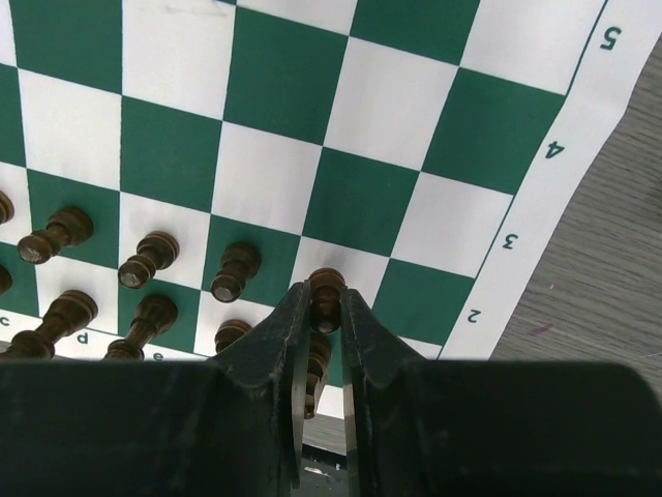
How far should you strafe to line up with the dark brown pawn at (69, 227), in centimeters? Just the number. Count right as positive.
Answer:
-9.9
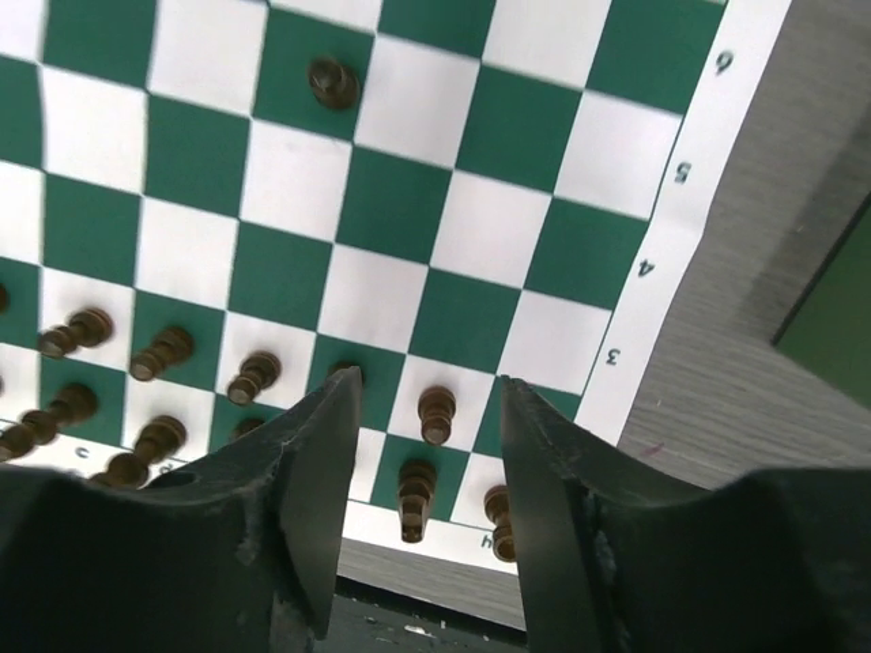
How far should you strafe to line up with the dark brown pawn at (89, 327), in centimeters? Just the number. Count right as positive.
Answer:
-13.2
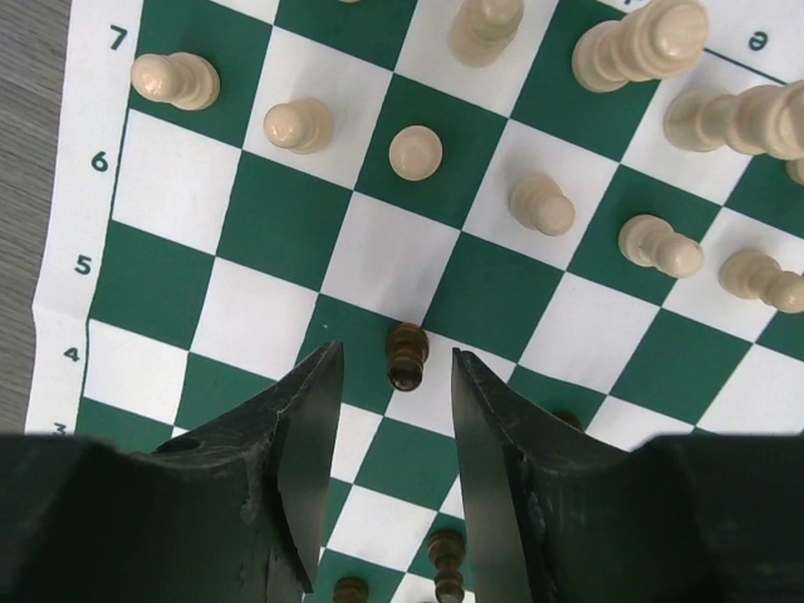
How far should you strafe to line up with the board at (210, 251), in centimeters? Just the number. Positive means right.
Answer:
-6.2
